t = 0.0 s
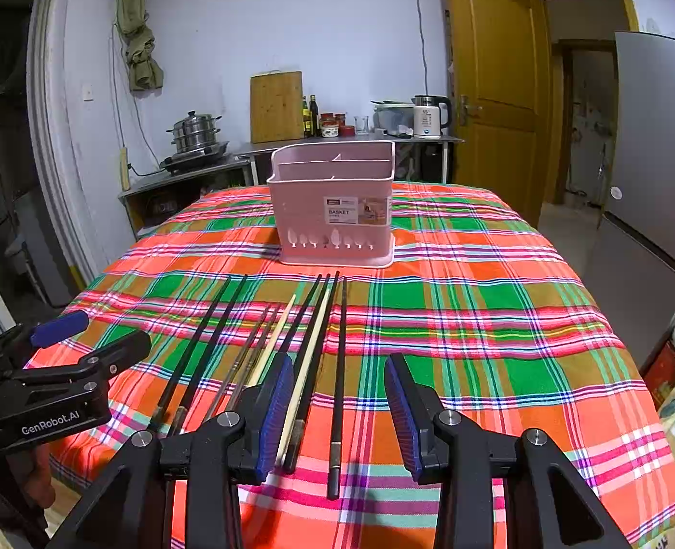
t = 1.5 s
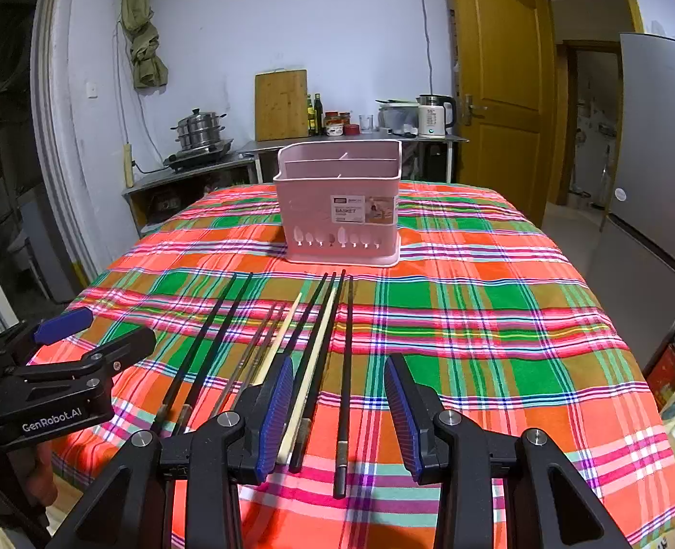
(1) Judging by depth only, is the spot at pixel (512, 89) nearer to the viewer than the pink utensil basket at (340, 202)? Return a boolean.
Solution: false
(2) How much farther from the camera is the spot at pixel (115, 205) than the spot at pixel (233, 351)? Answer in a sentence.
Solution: I'd say 0.915m.
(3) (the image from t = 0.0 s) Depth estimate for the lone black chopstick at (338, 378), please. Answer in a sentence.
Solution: It's roughly 0.223m from the lens.
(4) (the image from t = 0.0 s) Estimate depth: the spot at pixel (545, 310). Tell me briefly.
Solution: Around 0.257m.
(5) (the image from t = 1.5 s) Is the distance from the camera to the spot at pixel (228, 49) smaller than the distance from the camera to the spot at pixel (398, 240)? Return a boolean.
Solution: false
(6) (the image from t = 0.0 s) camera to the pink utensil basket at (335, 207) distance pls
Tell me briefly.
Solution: Maybe 0.331m.
